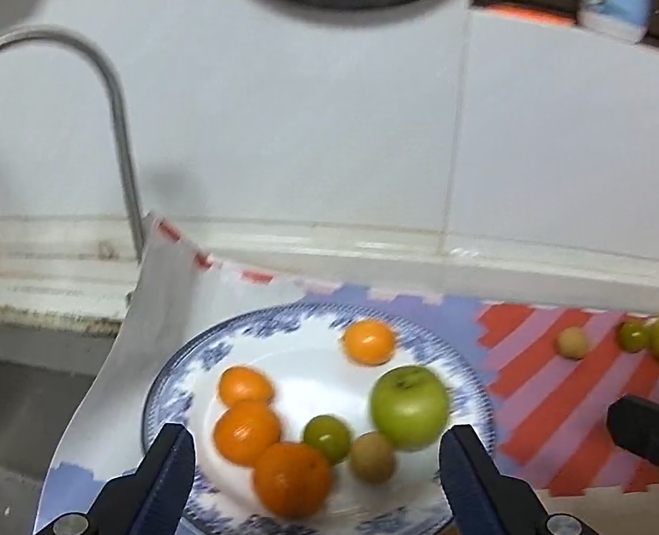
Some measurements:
In this image, which is closer: point (390, 464) or point (103, 91)? point (390, 464)
In this image, which is closer: point (235, 384) or point (243, 254)? point (235, 384)
Checking: how far is point (390, 464) from point (27, 394)? Answer in cm. 28.9 centimeters
Camera distance of point (27, 394)? Answer in cm. 32.3 centimeters
Compute the depth of point (107, 5) in camera coordinates. Answer in cm. 31.6 centimeters
